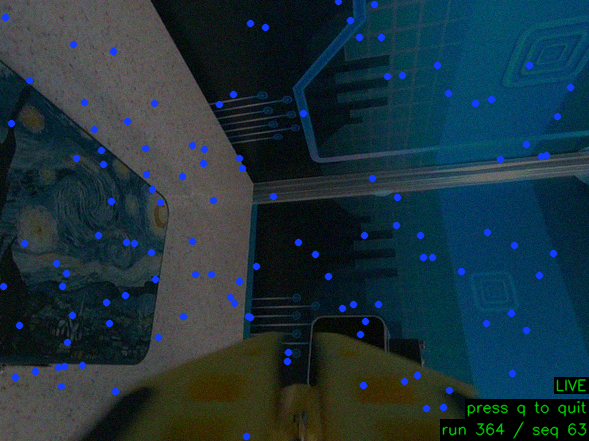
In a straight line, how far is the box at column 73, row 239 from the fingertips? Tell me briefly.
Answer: I'd put it at 16.2 cm.
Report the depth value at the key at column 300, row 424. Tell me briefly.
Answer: About 9.4 cm from the camera.
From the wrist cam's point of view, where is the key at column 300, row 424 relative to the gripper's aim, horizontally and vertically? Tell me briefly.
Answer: It needs 0.0 cm right and 1.8 cm down.
